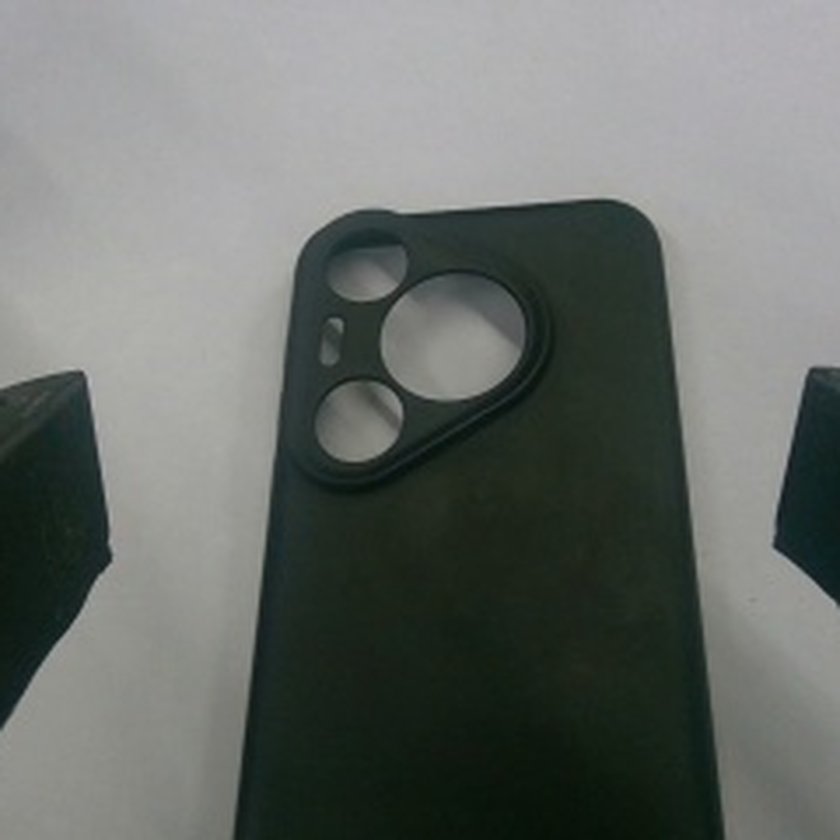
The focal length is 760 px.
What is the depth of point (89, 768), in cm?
14.3
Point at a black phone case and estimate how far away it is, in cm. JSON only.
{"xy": [477, 698], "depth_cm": 12.6}
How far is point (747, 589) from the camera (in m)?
0.13
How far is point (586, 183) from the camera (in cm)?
17.3
